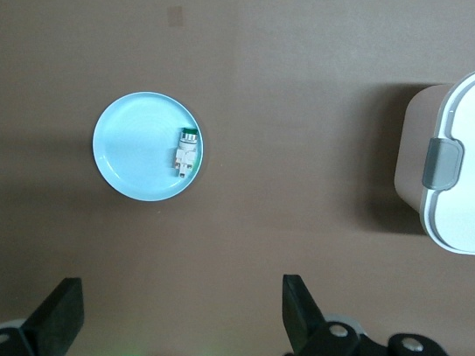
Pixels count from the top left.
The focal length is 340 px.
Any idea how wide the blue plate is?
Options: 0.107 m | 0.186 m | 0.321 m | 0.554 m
0.186 m
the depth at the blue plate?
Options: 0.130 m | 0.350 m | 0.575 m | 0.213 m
0.575 m
